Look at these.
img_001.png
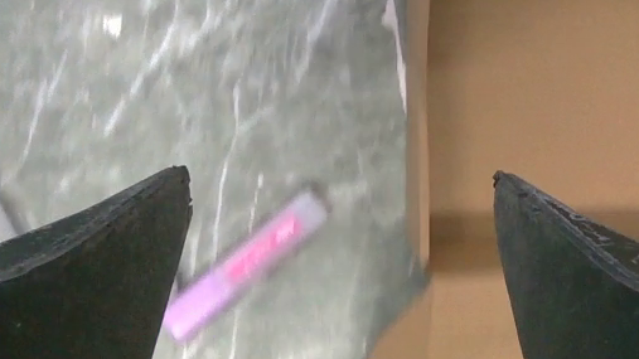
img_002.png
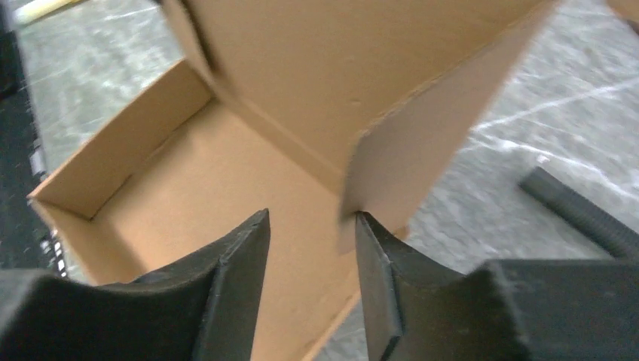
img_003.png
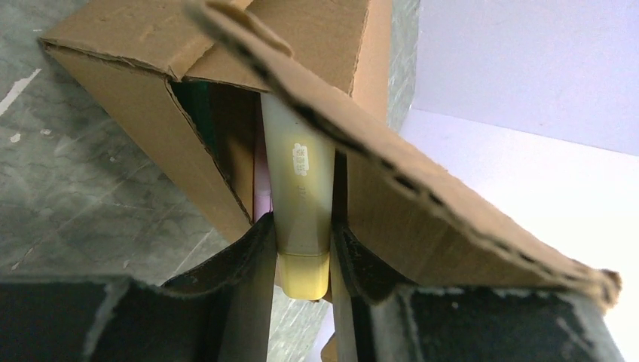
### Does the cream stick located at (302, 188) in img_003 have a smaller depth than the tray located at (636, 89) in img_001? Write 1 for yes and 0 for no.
1

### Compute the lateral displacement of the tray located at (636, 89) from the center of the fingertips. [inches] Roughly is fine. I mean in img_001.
8 inches right

